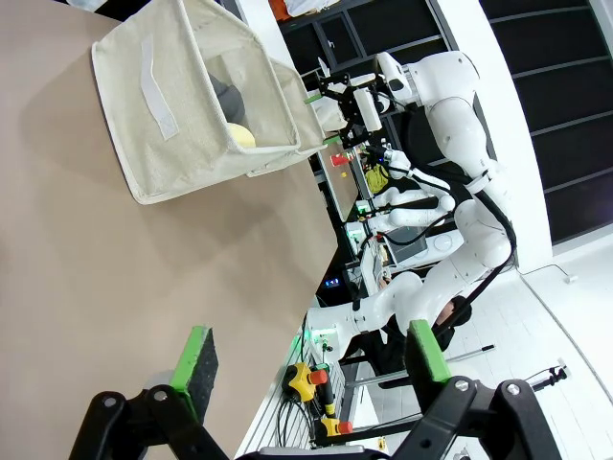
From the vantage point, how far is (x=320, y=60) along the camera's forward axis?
394.3 centimetres

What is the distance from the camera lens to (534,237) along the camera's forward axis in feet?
12.476

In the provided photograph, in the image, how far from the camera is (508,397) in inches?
3.31

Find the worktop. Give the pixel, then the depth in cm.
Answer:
[106,288], 28.2 cm

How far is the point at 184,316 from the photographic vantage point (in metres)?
0.375

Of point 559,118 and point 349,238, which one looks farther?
point 559,118

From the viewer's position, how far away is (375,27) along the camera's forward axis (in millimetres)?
3807

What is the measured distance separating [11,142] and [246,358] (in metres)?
0.397

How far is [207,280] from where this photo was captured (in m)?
0.442

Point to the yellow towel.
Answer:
[241,137]

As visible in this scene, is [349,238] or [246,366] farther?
[349,238]

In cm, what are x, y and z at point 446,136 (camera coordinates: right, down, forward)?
(25.7, -18.0, 58.3)

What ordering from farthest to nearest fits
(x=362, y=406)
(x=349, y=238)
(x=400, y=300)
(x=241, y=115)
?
(x=349, y=238)
(x=362, y=406)
(x=400, y=300)
(x=241, y=115)

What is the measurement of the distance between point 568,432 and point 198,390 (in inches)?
107.36

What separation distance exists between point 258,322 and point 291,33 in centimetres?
459.8

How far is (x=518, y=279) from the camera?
12.467 feet

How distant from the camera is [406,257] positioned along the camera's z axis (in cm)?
394.6

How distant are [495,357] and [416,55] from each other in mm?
3573

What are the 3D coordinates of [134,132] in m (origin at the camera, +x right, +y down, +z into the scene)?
(-0.184, -0.110, 0.333)
